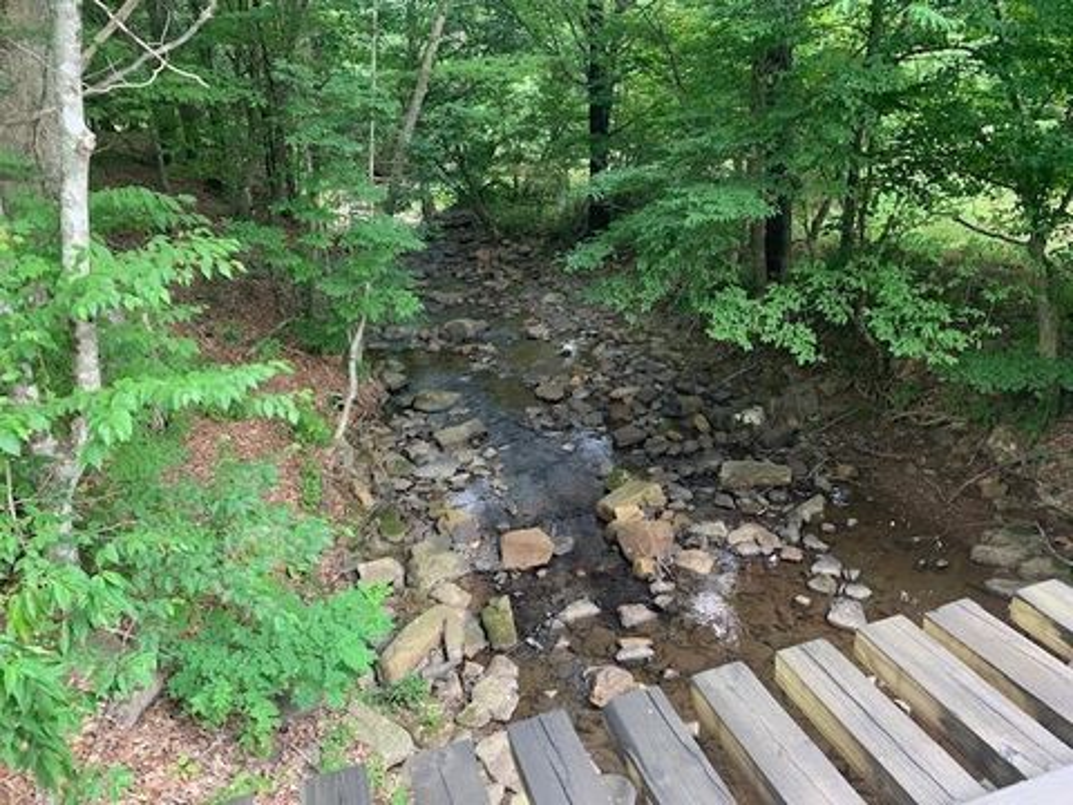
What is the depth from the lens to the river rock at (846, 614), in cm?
532.6
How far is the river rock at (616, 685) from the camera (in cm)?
491.0
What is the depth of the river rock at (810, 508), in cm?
653.9
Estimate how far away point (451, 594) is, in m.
5.727
